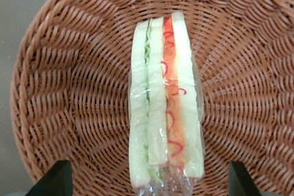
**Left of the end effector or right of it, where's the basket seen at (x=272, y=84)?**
right

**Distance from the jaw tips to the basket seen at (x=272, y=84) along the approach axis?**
roughly 4.6 in

